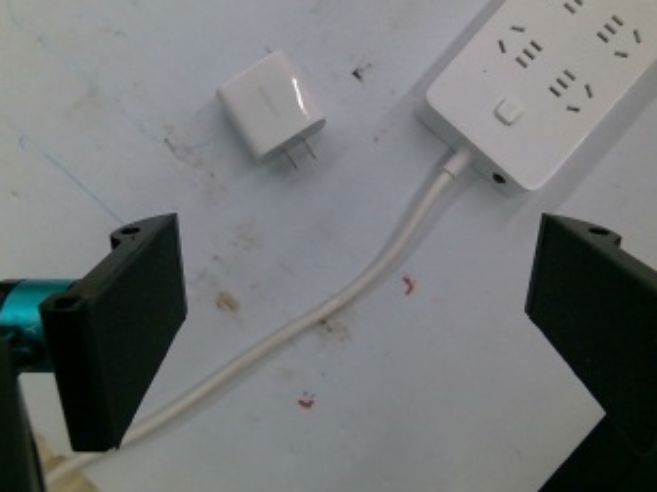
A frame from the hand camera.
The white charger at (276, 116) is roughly 2 inches across.
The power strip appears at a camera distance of 10 inches.
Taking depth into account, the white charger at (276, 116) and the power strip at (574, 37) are 7 inches apart.
